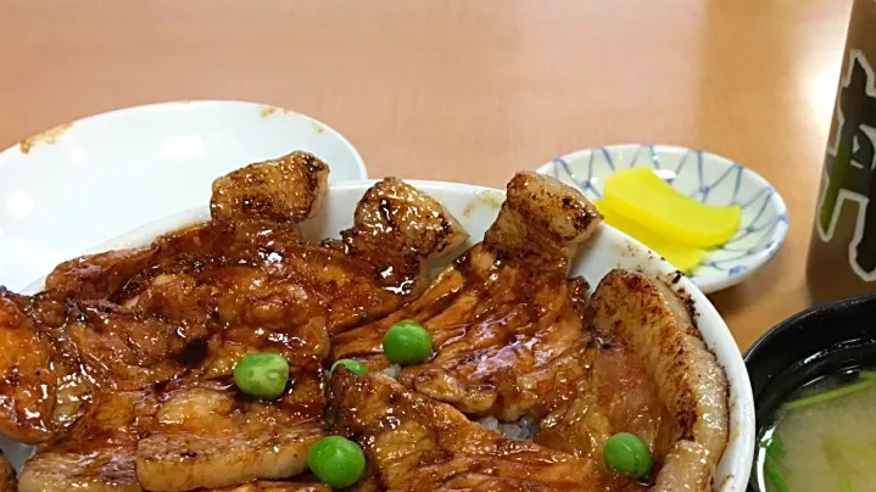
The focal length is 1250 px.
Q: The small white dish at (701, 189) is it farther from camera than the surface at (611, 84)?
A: No.
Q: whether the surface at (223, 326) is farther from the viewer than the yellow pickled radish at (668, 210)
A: No.
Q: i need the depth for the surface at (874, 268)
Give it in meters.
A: Around 0.387m.
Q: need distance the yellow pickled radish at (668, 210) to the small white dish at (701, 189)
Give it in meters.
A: 0.033m
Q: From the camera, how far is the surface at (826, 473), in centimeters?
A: 33.1cm from the camera.
